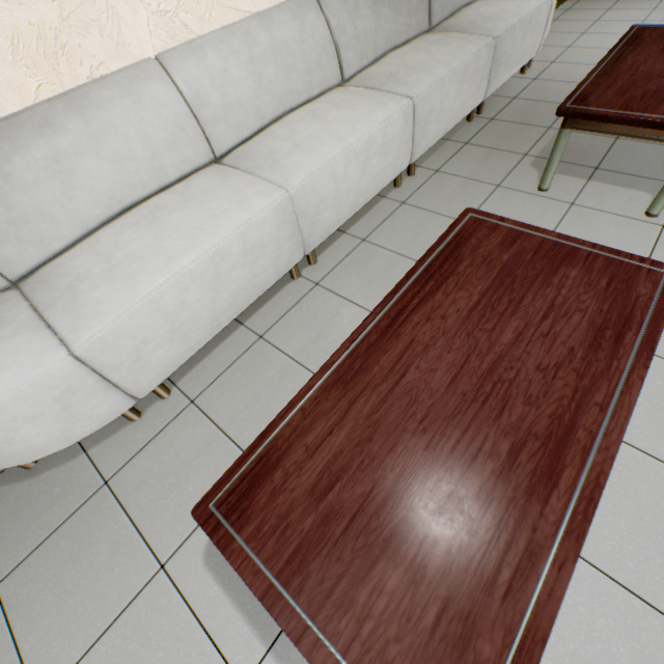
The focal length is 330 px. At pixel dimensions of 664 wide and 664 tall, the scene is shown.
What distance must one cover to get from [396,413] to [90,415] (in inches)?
52.4

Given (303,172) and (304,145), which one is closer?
(303,172)

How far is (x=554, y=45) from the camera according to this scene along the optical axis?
3.97 metres

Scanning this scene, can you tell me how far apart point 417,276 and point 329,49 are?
1.98m

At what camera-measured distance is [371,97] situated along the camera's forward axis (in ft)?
7.26

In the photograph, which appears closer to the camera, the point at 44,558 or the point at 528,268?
the point at 528,268

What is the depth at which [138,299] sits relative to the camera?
1.37 metres

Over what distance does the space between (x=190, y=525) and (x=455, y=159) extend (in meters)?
3.10

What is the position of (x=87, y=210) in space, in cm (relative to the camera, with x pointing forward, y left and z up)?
(160, 117, 59)

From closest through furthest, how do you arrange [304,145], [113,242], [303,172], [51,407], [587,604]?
[587,604], [51,407], [113,242], [303,172], [304,145]

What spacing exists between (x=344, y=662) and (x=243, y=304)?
1509 millimetres

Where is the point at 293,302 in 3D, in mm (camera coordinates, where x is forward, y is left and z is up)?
(2059, 241, 183)

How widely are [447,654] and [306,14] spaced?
3.07 metres

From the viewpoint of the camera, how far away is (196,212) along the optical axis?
163 cm

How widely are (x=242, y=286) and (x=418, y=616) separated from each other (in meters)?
1.49

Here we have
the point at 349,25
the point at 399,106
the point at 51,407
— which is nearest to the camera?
the point at 51,407

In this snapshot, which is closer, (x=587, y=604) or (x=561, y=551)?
(x=561, y=551)

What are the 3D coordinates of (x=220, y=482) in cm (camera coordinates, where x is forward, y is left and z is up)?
(94, 32, -43)

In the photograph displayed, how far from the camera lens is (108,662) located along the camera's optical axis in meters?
1.16

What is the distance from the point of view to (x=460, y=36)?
8.91ft

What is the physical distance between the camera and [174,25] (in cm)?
178

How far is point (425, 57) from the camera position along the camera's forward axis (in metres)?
2.47

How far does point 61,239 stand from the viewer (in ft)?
5.13
